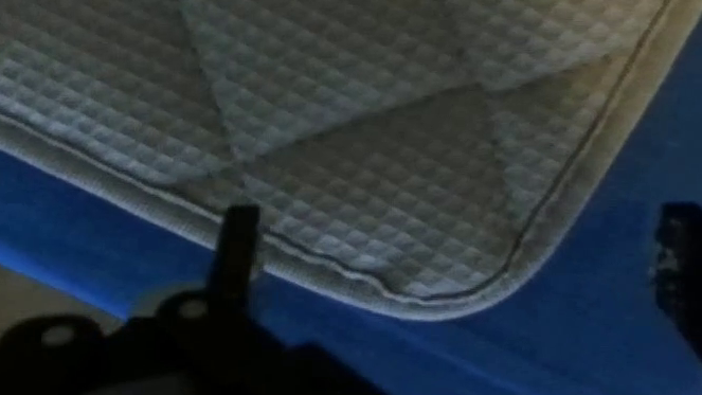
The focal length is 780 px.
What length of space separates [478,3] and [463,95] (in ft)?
0.066

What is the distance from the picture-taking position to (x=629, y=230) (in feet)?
0.616

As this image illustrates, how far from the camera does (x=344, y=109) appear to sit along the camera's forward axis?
170 millimetres

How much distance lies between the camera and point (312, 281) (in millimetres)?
186

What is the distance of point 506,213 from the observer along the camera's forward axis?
0.583 ft

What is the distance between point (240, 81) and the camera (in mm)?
169

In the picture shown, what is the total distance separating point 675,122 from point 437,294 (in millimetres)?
67

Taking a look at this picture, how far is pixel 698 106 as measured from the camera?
177 mm

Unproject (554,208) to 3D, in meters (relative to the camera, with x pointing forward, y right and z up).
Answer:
(0.178, 0.046, -0.002)

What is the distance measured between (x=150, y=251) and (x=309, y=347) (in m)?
0.097

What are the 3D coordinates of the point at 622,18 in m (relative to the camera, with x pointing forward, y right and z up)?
(0.165, 0.057, 0.038)

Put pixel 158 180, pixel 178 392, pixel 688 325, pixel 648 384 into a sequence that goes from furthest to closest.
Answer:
pixel 648 384
pixel 158 180
pixel 688 325
pixel 178 392

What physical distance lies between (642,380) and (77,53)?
15.8cm

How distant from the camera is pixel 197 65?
0.167 m

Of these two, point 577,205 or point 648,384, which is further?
point 648,384

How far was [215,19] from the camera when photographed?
16.4 centimetres

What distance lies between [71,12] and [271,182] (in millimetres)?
58

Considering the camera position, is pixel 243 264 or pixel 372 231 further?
pixel 372 231

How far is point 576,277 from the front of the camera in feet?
0.630

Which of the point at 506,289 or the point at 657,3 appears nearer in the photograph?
the point at 657,3

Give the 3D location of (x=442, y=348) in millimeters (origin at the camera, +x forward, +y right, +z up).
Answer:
(199, 23, -38)

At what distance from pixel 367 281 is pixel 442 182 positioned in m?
0.030

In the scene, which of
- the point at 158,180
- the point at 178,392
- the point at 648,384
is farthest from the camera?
the point at 648,384
